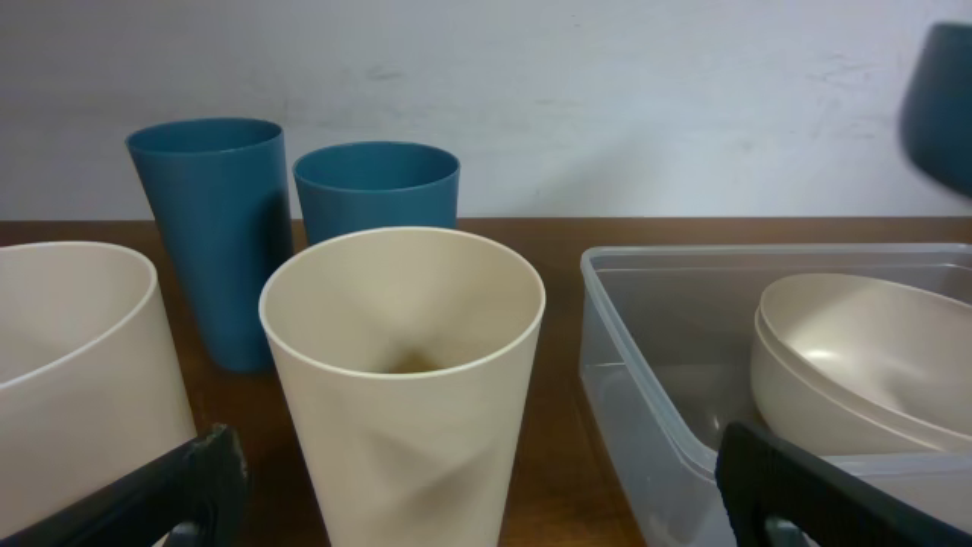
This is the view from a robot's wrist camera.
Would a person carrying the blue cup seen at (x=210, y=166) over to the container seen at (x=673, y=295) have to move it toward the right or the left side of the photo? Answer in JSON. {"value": "right"}
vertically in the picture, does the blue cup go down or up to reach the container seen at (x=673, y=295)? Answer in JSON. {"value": "down"}
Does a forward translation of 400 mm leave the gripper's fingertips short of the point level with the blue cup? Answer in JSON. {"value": false}
